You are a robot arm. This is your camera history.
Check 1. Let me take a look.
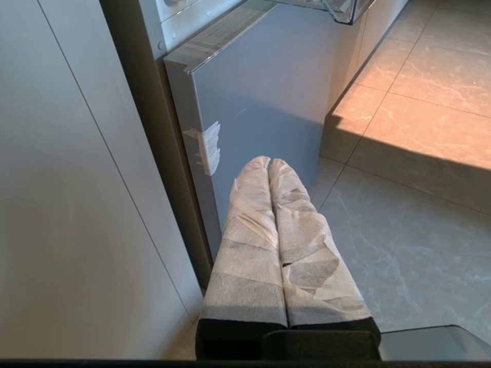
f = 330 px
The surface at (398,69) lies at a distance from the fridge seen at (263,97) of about 151 centimeters.
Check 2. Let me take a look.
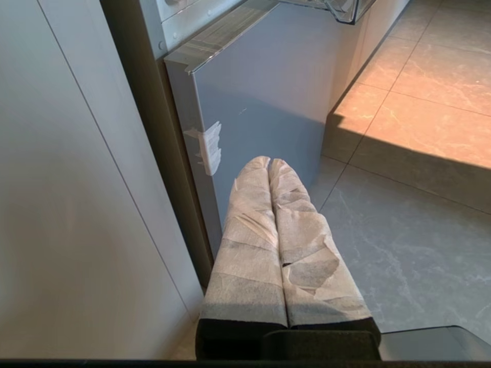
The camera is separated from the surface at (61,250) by 46 centimeters.
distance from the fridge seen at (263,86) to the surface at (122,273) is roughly 42 centimeters
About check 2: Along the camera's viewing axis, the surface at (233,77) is 52 centimeters out.
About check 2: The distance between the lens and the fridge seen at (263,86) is 62 centimeters.
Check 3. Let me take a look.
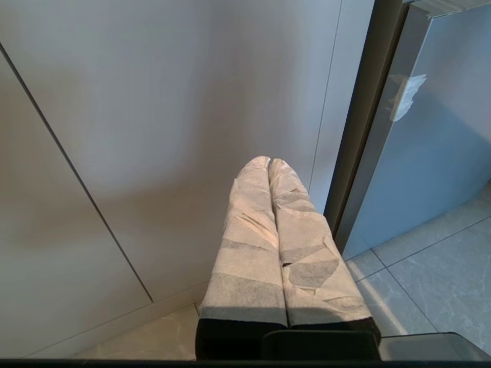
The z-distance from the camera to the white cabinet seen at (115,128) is 50 centimeters.
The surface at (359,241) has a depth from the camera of 104 centimeters.
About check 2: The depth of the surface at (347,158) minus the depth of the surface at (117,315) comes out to 78 centimeters.
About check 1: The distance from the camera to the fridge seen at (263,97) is 64 centimeters.
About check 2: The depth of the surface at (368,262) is 112 centimeters.
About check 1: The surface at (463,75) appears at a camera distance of 179 centimeters.
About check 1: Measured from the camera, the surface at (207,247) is 80 centimeters away.
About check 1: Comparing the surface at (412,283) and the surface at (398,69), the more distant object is the surface at (398,69).
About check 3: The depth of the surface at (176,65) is 47 centimeters.
